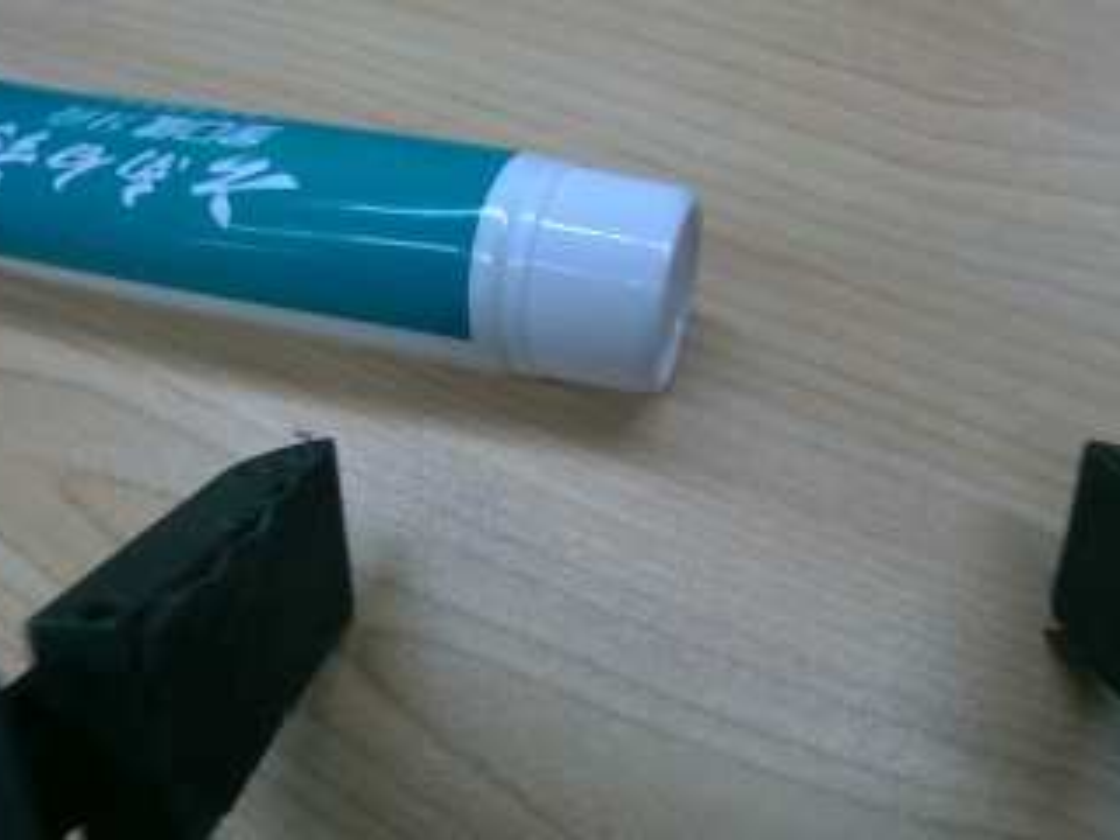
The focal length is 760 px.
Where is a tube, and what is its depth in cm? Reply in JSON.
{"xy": [481, 257], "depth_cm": 9.1}
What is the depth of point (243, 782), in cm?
6.7
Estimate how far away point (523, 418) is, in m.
0.113
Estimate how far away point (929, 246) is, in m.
0.125
